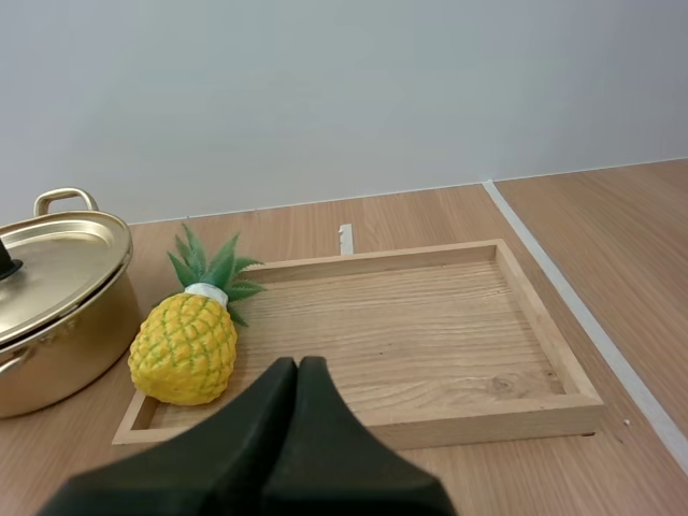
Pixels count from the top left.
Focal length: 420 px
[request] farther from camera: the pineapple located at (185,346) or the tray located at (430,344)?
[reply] tray
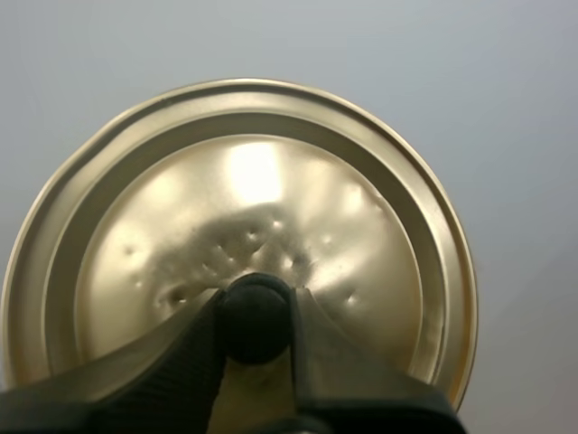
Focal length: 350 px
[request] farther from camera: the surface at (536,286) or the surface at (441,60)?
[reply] surface at (536,286)
